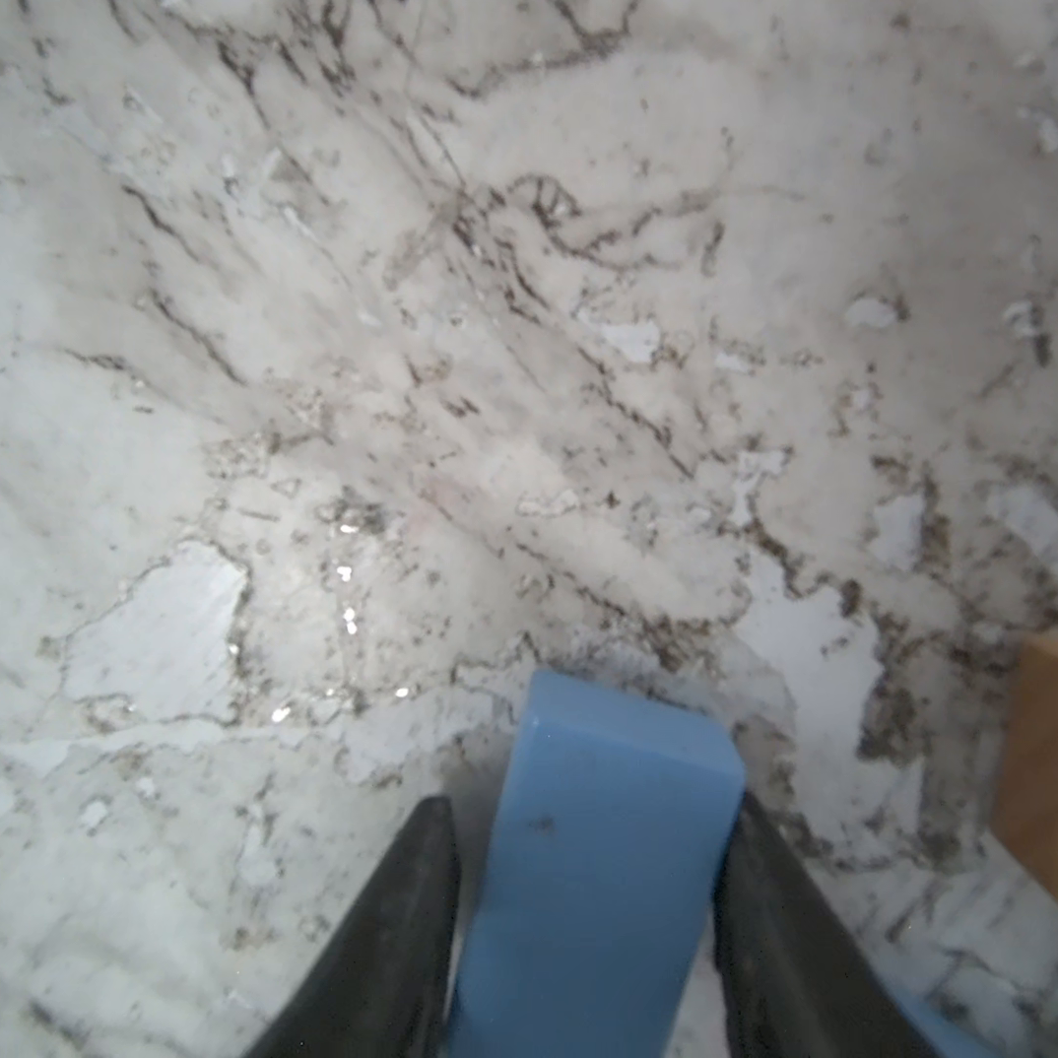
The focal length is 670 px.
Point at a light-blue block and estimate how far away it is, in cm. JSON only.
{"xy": [620, 801], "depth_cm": 8.3}
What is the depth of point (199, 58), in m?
0.092
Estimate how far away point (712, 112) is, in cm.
9.2
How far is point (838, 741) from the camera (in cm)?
9.8
